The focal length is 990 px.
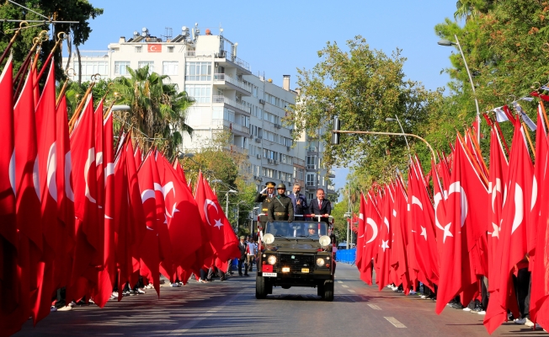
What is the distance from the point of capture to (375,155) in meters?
56.4

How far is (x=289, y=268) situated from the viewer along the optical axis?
23.3 m

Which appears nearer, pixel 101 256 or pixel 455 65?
pixel 101 256

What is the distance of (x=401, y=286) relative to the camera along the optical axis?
32.6 m

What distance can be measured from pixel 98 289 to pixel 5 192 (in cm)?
572

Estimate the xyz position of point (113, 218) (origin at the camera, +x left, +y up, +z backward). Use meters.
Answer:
(3.06, -0.95, -18.78)

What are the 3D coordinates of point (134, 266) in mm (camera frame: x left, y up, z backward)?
(3135, -2194, -22156)

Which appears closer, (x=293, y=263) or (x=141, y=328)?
(x=141, y=328)

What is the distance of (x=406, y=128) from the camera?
5594 cm

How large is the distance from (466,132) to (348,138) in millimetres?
35685

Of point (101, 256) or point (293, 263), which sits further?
point (293, 263)

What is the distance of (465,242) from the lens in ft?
59.4

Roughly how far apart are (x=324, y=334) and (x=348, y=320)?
9.38 ft

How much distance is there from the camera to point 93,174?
56.0 ft

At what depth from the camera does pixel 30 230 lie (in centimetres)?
1295

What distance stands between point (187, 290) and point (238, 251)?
349 centimetres

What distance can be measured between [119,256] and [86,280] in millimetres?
1901

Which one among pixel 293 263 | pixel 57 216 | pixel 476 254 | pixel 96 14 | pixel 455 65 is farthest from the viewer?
pixel 455 65

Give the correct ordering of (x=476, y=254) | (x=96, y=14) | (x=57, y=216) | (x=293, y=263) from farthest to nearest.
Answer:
(x=96, y=14) → (x=293, y=263) → (x=476, y=254) → (x=57, y=216)

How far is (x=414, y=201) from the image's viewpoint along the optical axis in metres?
25.6

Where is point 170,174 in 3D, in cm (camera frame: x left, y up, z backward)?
(279, -17, -2656)

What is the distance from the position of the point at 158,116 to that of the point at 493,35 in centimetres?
2098

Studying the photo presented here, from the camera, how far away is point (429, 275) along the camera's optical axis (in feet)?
78.4
